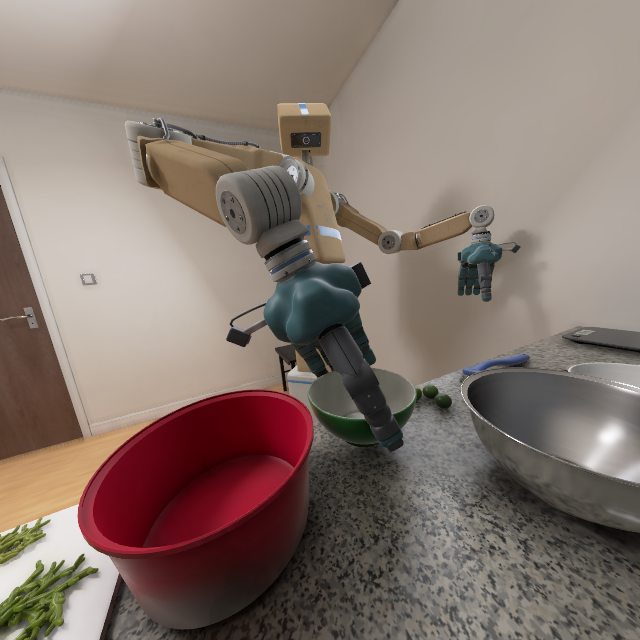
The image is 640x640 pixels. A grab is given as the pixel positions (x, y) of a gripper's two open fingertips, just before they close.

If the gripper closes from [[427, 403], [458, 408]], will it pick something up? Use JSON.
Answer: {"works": true}

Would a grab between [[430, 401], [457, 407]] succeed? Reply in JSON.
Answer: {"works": true}

